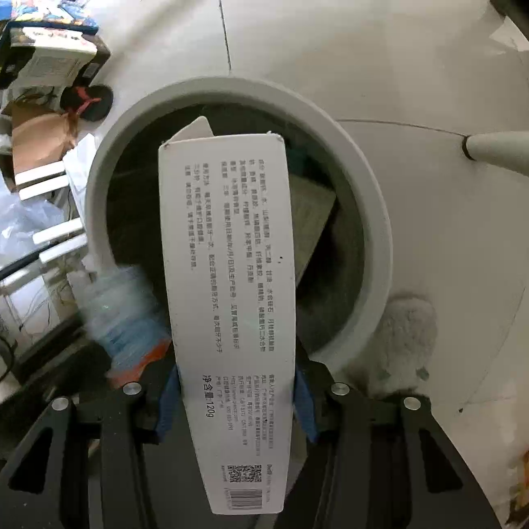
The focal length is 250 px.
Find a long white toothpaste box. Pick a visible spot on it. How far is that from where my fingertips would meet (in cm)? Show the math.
Where the fingertips would meet: at (236, 345), depth ≈ 12.9 cm
Long white toothpaste box: at (231, 285), depth ≈ 8.6 cm
Forward = object depth - fingertip depth = 8.6 - 12.9 = -4.3 cm
Right of the fingertips ≈ -0.2 cm
Down from the fingertips ≈ -3.3 cm
Total distance = √(forward² + right² + down²) = √((-4.3)² + (-0.2)² + (-3.3)²) = 5.4 cm
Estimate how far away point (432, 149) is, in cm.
25.1
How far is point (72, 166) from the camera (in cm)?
50.9
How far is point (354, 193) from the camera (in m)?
0.116
